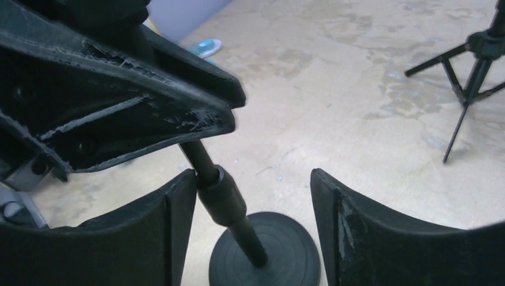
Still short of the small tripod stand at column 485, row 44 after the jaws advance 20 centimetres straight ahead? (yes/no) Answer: no
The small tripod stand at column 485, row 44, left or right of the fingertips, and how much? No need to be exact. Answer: 9 inches right
